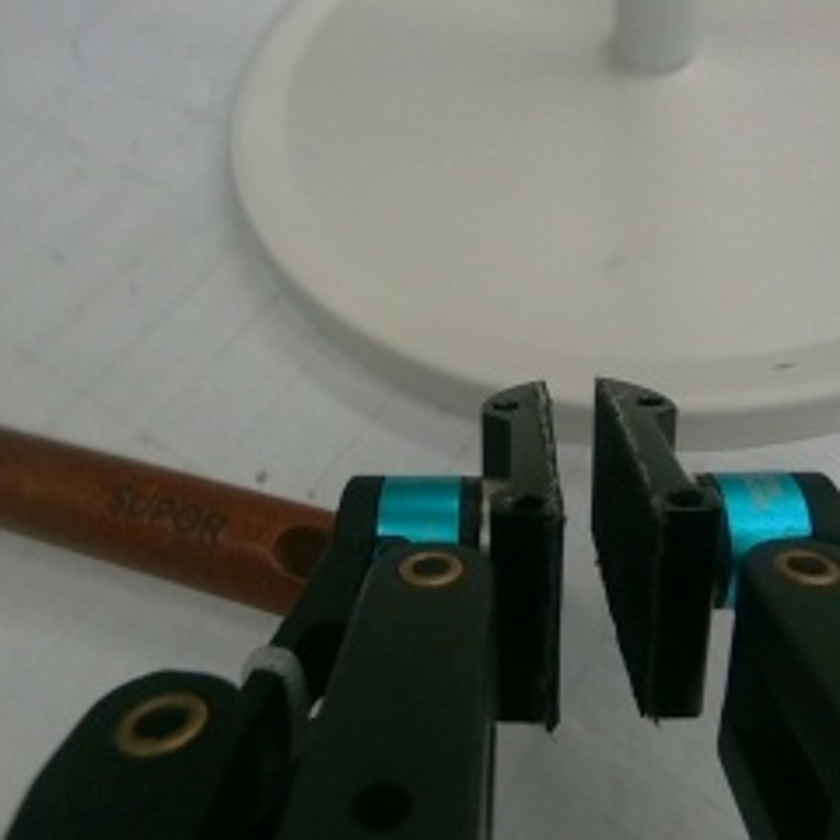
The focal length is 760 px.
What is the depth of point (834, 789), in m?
0.05
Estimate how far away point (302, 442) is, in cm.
14.7
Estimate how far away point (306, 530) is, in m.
0.12
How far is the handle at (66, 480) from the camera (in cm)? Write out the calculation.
Real size ≈ 1.7 cm
Edges: (51, 541), (75, 446)
Size in pixels = √((75 - 51)² + (541 - 446)²) = 98 px
Distance from the camera = focal length × real size / size in pixels = 760 × 1.7 / 98 = 13.2 cm
